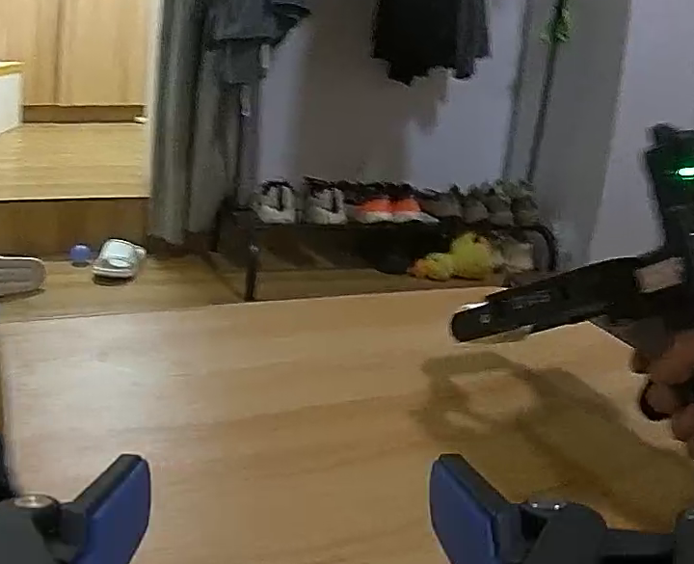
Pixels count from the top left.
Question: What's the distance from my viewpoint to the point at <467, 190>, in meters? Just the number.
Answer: 2.502

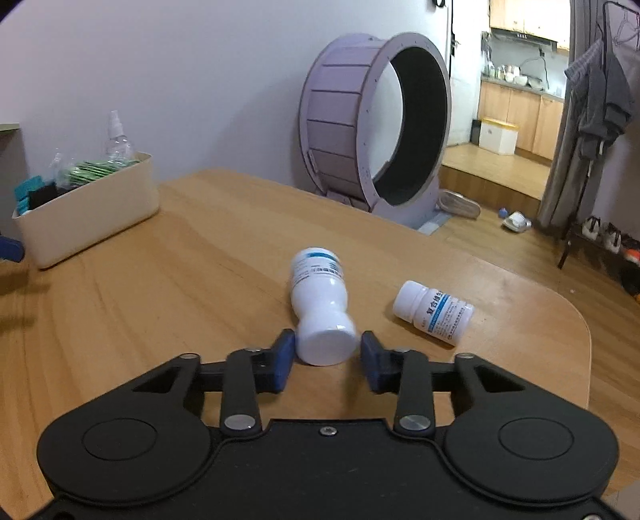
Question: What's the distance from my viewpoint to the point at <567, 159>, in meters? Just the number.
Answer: 1.149

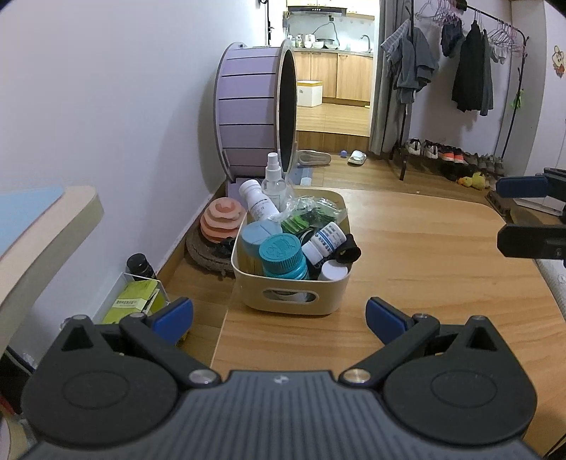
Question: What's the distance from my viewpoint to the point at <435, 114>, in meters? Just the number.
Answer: 1.736

